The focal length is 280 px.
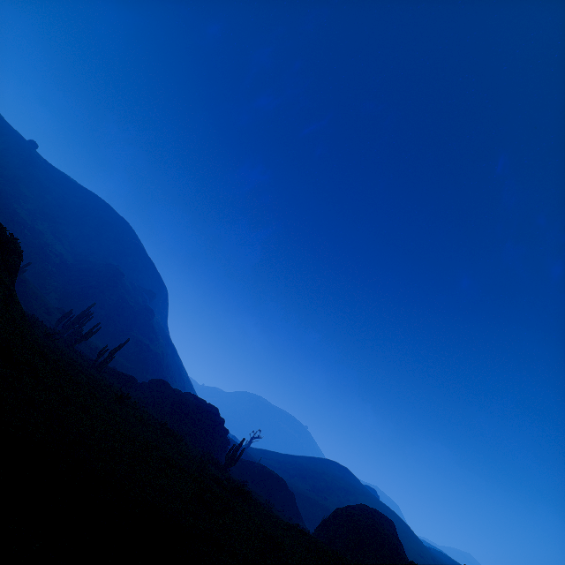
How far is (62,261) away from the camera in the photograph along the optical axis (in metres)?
69.8

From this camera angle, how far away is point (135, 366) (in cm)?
6322

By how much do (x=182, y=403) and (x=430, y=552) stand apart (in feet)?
287

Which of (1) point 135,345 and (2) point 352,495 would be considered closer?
(1) point 135,345

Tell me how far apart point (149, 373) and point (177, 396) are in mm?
35284

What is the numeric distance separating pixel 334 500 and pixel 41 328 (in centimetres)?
7093

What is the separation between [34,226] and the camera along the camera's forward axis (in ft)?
226

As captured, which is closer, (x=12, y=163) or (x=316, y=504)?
(x=316, y=504)

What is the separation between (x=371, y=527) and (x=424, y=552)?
71782 mm

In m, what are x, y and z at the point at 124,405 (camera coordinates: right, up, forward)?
(-7.73, -6.01, 13.79)

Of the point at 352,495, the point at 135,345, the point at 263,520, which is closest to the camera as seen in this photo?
the point at 263,520

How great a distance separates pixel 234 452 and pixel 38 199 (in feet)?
303

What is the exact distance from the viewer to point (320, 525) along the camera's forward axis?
78.0 feet

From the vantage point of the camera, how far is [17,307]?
8969 millimetres

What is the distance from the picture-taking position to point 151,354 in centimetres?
7131

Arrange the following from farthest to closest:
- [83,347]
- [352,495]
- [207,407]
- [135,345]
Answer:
1. [352,495]
2. [135,345]
3. [83,347]
4. [207,407]

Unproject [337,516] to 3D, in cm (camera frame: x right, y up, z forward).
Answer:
(417, -1764, 2134)

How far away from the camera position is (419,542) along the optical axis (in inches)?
2783

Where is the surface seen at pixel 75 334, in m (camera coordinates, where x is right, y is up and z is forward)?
(-25.51, -6.36, 34.81)

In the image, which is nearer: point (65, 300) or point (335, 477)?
point (65, 300)

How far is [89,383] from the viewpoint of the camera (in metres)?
12.5

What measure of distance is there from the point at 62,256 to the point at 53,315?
33349 mm

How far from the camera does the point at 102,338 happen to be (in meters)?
62.7
